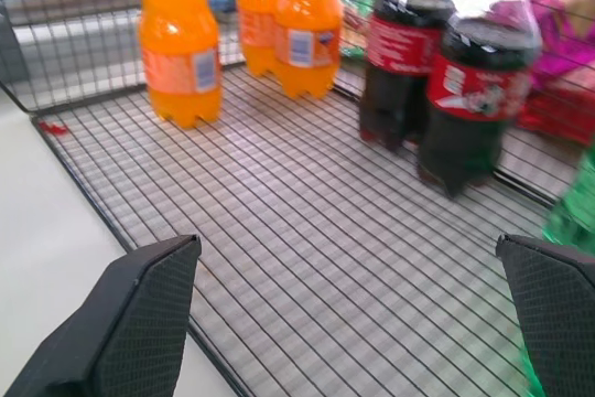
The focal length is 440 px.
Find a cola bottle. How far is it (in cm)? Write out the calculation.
Pixel: (490, 47)
Edge pixels: (434, 63), (528, 89)
Size in pixels = √((528 - 434)² + (89 - 63)²) = 98 px
Actual size ≈ 6.1 cm
Distance = focal length · actual size / size in pixels = 440 · 6.1 / 98 = 27.4 cm
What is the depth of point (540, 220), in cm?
31.4
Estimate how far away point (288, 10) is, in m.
0.375
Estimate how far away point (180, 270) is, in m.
0.087
